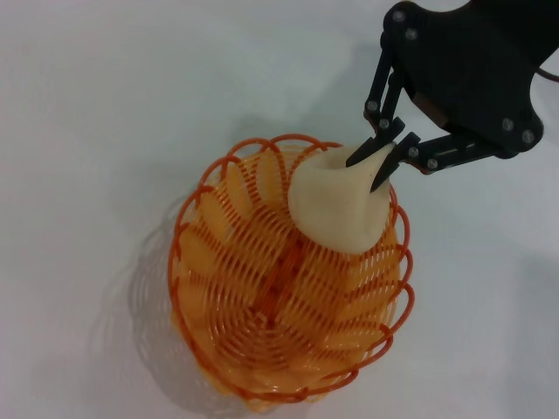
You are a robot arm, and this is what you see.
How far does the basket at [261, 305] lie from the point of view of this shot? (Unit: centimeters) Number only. 30.3
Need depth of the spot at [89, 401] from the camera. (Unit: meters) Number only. 0.262
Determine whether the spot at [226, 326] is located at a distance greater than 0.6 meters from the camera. Nope.
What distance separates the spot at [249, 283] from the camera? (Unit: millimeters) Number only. 308
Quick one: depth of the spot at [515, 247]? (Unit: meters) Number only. 0.428
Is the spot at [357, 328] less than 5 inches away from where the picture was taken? Nope.
